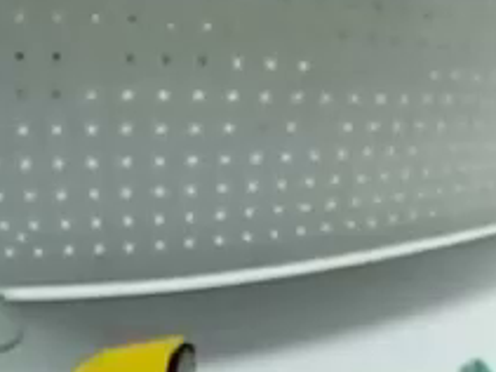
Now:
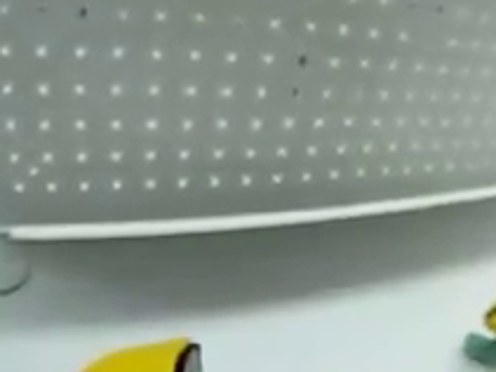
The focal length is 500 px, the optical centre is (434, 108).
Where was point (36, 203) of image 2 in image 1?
[26, 267]
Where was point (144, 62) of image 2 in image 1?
[116, 137]
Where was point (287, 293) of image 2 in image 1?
[265, 344]
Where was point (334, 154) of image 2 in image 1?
[300, 212]
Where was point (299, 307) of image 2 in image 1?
[276, 356]
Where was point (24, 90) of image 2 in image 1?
[9, 165]
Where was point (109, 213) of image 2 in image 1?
[94, 274]
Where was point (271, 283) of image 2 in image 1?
[249, 335]
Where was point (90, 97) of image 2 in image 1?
[69, 170]
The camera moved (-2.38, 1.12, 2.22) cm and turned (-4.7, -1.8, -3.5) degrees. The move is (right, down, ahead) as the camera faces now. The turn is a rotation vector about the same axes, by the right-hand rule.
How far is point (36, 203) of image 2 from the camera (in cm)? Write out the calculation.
Match in image 1: (26, 267)
Lens distortion: too large to triangulate
Estimated depth ~ 27.0 cm
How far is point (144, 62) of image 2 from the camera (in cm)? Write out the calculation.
Match in image 1: (116, 137)
Lens distortion: too large to triangulate
Estimated depth ~ 27.6 cm
